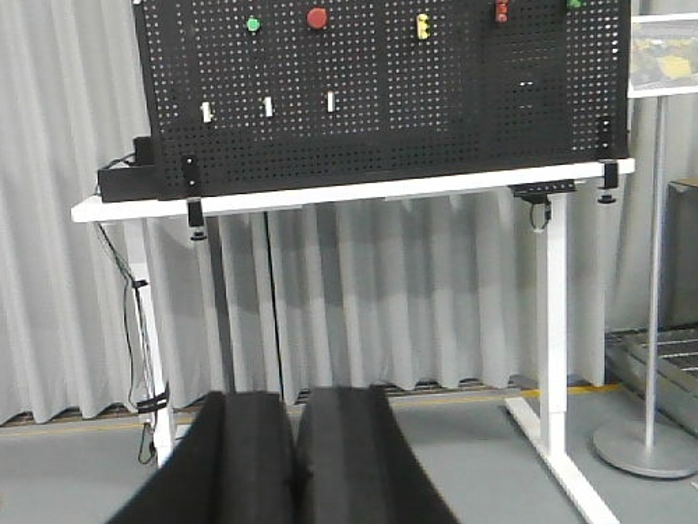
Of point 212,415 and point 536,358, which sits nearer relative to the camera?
point 212,415

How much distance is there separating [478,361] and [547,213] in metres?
0.833

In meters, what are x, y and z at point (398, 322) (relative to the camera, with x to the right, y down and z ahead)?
(0.163, 0.200, 2.300)

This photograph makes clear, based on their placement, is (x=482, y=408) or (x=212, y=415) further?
(x=482, y=408)

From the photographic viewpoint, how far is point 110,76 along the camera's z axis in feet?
6.908

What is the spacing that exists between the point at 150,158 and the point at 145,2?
32.0 centimetres

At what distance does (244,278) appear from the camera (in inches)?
86.55

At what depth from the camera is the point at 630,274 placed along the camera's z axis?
2.488 meters

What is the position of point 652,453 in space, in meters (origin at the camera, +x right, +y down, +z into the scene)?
(0.811, 0.514, 1.933)

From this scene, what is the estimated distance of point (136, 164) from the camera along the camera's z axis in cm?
149.5

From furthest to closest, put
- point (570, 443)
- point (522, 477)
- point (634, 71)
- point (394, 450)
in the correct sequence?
point (570, 443)
point (522, 477)
point (634, 71)
point (394, 450)

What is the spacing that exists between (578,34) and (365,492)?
1.509m

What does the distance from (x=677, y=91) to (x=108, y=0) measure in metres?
1.567

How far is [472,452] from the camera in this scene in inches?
79.52

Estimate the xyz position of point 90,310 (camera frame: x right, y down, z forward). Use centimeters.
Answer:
(-86.4, 16.4, 224.5)

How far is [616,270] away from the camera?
8.105 feet

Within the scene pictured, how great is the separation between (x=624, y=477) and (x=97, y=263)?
66.04 inches

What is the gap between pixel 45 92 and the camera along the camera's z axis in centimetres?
205.0

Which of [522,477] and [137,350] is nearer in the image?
[522,477]

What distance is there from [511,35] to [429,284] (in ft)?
3.374

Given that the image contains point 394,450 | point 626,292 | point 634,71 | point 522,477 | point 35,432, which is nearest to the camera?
point 394,450

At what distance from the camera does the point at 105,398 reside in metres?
2.331

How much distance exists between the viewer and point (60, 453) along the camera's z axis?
82.42 inches
